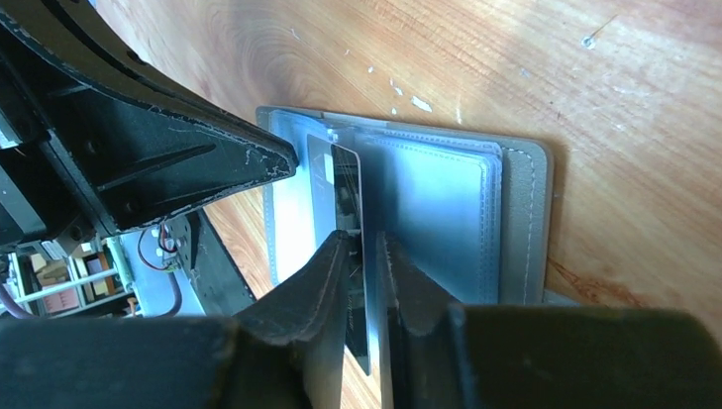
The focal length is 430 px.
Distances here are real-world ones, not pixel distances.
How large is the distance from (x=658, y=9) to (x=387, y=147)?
8.3 cm

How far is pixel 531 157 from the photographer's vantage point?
4.23 inches

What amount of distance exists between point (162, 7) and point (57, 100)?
7.66 inches

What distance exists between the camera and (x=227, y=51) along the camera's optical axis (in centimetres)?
24.2

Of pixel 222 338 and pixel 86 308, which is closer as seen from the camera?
pixel 222 338

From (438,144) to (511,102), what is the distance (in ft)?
0.09

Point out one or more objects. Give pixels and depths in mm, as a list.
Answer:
- black credit card [347,184]: 159 mm

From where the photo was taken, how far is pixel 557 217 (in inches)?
4.32

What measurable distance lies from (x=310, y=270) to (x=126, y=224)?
0.12 m

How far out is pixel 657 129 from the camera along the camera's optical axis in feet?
0.28

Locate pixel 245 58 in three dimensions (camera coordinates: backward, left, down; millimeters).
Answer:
(-228, 63, -79)

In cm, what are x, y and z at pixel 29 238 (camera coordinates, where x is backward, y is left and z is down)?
(-16.4, 12.9, 1.3)

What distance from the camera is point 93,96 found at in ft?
0.53

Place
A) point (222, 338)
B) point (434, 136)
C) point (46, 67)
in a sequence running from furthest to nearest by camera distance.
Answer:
point (46, 67) > point (434, 136) > point (222, 338)

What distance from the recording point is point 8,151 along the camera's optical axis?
152 millimetres

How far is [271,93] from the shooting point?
213 millimetres

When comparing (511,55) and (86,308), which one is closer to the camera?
(511,55)

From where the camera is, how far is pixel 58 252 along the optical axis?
0.17 meters
